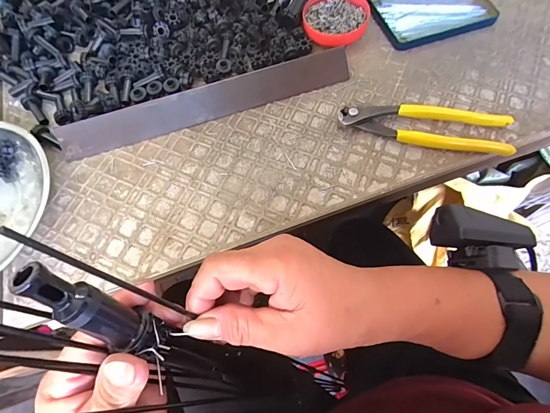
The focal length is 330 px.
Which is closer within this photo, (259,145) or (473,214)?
(473,214)

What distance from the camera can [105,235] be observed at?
0.315 meters

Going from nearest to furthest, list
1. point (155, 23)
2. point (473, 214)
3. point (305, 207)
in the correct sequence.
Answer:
point (473, 214) → point (305, 207) → point (155, 23)

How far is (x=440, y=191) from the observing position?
0.831 metres

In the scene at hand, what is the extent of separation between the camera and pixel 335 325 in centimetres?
18.0

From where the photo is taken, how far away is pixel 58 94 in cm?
39.3

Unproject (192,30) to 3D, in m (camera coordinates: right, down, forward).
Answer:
(-0.098, -0.210, 0.396)

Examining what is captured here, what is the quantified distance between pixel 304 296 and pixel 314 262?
20 millimetres

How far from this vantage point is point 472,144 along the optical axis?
320 mm

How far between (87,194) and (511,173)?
692 mm

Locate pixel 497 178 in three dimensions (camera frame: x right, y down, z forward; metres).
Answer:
(0.416, -0.053, 0.618)

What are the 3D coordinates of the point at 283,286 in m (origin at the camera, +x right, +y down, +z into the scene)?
(0.005, 0.042, 0.175)

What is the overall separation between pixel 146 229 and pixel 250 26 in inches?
10.78

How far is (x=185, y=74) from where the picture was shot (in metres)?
0.375

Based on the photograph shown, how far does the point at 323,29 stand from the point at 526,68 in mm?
241

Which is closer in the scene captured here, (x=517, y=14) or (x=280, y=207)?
(x=280, y=207)

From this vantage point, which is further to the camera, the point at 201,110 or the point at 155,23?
the point at 155,23

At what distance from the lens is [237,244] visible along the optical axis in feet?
0.996

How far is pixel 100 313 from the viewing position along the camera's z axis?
15.8 cm

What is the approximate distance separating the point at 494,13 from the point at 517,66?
0.270 ft

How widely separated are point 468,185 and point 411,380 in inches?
19.05

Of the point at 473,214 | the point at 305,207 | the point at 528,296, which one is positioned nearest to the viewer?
the point at 528,296

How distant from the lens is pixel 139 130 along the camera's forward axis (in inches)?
14.06
